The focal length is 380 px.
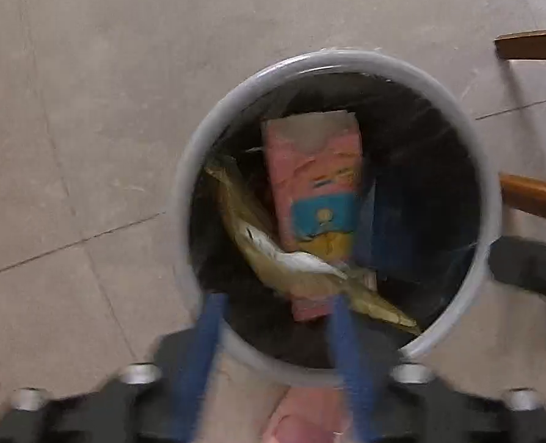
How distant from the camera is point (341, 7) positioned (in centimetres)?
43.7

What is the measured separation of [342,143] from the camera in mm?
277

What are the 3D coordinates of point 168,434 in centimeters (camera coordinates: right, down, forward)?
(-2.1, 4.2, 6.4)

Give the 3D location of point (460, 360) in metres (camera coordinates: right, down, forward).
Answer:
(0.317, 0.236, 0.549)

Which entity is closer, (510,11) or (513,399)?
(513,399)

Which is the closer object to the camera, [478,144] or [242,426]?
[478,144]

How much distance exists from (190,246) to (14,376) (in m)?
0.515

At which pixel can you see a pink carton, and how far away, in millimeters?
(314, 177), 277 millimeters

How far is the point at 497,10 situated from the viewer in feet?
1.498

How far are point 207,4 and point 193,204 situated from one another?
0.330 meters

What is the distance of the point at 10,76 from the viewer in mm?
406

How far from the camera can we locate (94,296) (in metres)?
0.470

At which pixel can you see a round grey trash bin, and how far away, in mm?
[184, 177], 217 mm

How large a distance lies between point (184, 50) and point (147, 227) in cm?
22.8

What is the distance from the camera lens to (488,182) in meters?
0.241

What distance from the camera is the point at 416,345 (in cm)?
25.4

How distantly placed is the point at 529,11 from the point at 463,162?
1.585 ft

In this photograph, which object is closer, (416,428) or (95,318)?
(416,428)

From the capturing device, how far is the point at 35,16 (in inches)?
15.53
